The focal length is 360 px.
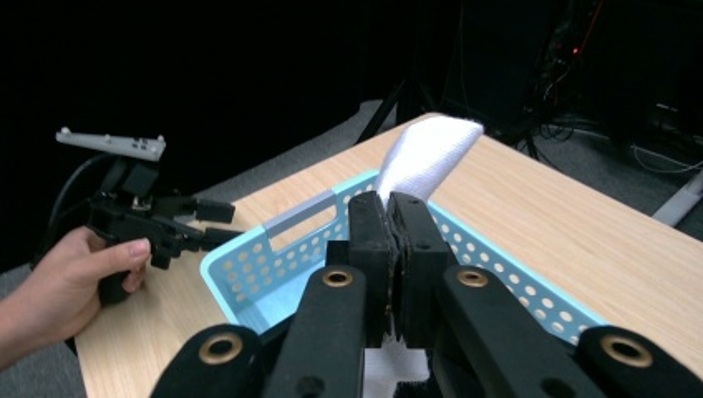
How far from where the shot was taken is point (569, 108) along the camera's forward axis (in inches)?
72.39

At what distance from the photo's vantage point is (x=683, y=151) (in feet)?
5.26

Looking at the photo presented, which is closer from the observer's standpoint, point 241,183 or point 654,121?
point 241,183

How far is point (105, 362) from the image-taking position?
1.057 ft

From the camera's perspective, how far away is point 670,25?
121.2cm

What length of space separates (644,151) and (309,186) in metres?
1.80

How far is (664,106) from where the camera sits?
1.68 meters

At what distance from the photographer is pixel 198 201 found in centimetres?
40.0

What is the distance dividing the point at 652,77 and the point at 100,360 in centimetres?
171.4

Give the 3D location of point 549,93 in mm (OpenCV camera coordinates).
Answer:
(1019, -542, 1824)

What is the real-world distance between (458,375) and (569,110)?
2149 millimetres

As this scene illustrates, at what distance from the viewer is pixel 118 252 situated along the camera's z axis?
29.9 centimetres

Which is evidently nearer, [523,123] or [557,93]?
[523,123]

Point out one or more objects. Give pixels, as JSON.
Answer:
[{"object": "cloth", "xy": [426, 163]}, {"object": "basket", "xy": [274, 241]}]

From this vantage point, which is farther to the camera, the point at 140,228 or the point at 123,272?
the point at 123,272

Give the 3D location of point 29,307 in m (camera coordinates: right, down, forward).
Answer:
(-0.257, 0.086, 0.287)

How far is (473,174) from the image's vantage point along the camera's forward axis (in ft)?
1.69

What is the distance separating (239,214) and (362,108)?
1.39 meters
